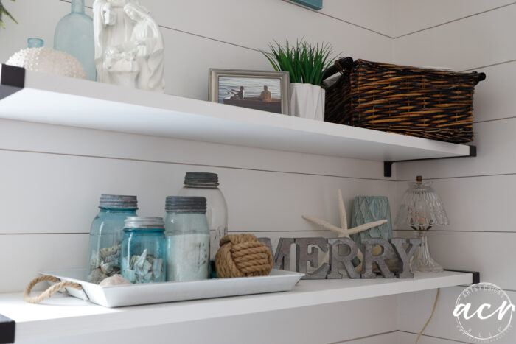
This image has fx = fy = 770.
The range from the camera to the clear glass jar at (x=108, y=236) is 1486 mm.
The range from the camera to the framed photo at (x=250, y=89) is 1661 mm.
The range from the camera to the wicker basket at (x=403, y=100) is 1833 mm.
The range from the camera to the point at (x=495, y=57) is 1968 mm.
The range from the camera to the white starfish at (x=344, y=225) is 1909 mm.
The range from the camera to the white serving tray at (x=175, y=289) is 1388 mm.
